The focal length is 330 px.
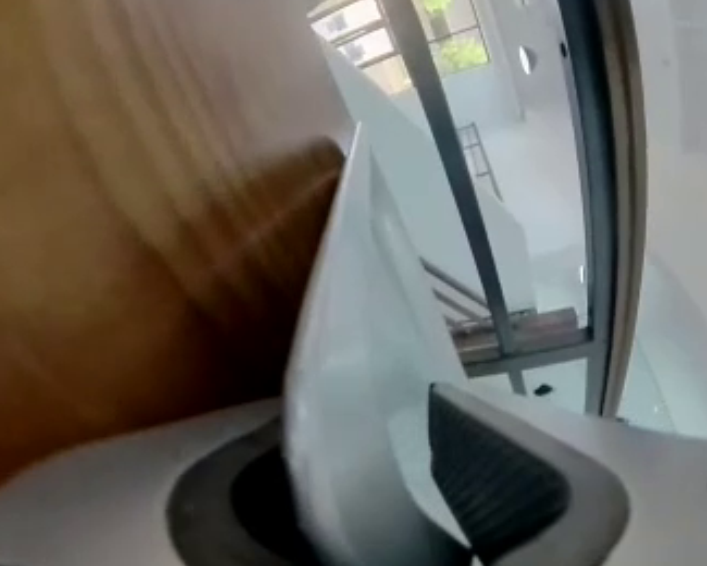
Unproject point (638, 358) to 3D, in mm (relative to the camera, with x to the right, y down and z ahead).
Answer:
(3510, 1100, 3262)

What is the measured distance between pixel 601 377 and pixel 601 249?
13.79 inches

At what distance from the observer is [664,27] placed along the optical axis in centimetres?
187.3

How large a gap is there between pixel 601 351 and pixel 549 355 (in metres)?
0.10

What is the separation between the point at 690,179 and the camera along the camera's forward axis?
227.9cm

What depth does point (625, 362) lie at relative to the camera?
47.9 cm

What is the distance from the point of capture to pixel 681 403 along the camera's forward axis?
8.335 feet

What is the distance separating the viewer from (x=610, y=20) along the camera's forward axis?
17.4 centimetres

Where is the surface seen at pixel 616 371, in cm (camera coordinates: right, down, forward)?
(47.6, 18.3, 49.6)

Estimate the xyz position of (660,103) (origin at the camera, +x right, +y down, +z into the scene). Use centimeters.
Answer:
(371.1, -205.6, 256.3)

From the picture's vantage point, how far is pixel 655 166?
8.834 ft

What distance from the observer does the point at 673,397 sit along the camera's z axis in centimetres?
268.7

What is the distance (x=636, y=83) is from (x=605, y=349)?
457 mm

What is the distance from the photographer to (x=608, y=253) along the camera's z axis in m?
0.34

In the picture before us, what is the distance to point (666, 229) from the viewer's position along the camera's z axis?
220.4cm
